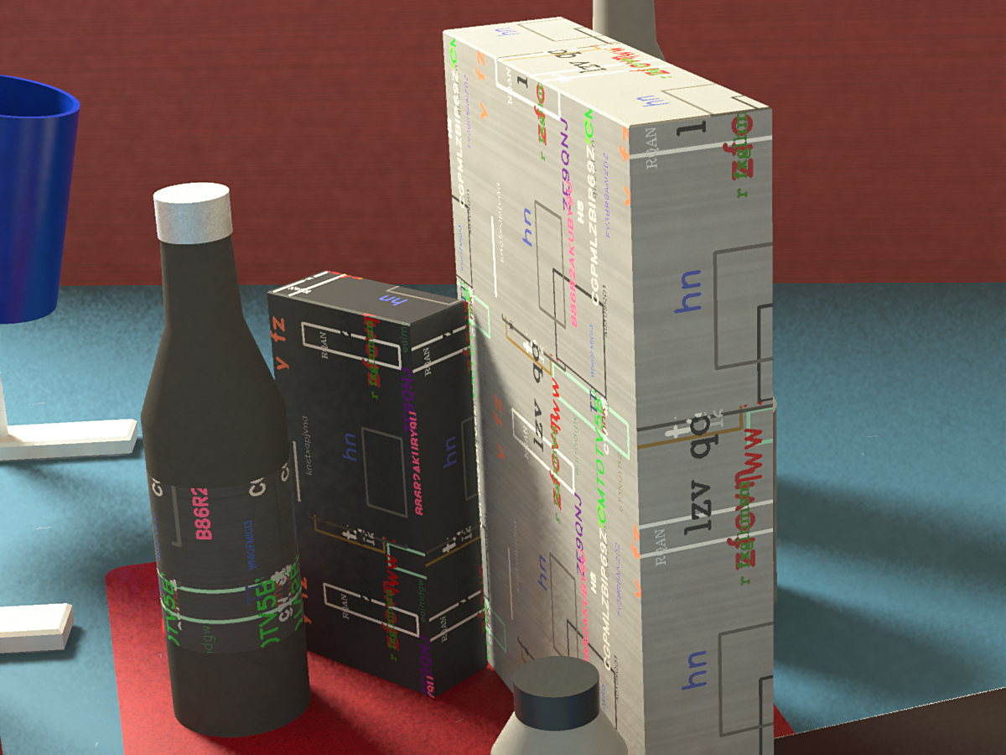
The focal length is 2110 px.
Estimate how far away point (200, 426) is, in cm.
84.9
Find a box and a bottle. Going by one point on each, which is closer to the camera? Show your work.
Box: at (620, 374), depth ≈ 73.5 cm
Bottle: at (220, 488), depth ≈ 85.7 cm
Depths: 73.5 < 85.7
Answer: box
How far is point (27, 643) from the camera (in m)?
0.98
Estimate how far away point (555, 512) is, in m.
0.82
